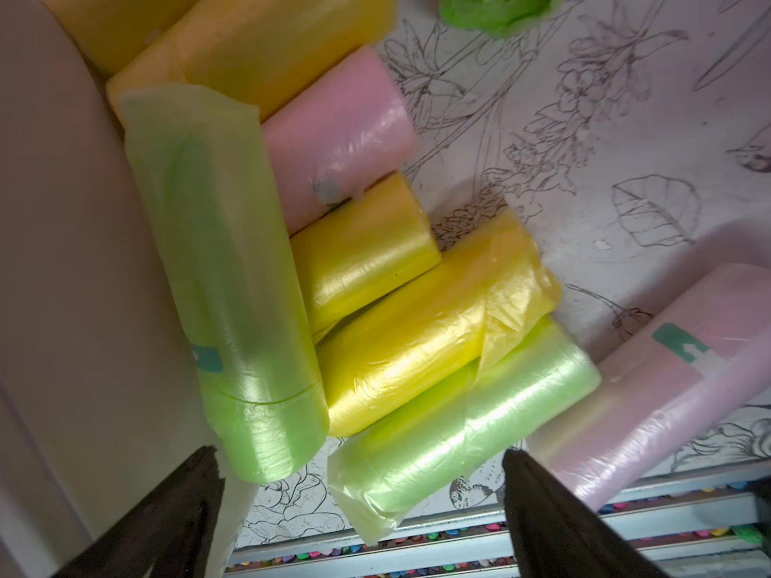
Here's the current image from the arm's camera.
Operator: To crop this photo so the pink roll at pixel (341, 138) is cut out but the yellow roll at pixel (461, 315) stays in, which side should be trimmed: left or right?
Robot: left
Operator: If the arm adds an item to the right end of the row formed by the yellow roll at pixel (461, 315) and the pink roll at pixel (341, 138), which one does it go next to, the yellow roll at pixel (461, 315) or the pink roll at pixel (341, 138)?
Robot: the yellow roll
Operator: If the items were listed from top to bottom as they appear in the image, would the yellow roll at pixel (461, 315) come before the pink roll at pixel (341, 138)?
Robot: no
